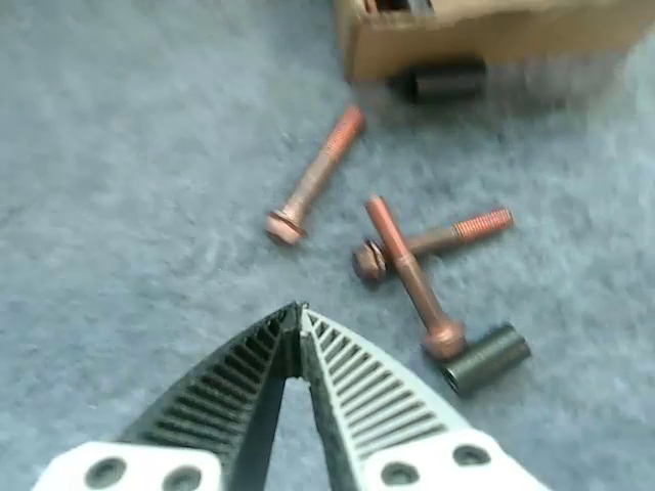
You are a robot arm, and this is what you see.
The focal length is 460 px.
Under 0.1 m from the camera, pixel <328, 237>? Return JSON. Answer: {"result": false}
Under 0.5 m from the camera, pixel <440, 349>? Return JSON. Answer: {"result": true}
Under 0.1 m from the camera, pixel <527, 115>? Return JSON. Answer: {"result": false}
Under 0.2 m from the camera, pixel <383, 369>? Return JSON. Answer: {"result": true}
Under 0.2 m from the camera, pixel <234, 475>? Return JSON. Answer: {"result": true}
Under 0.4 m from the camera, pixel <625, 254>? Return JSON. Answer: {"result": true}
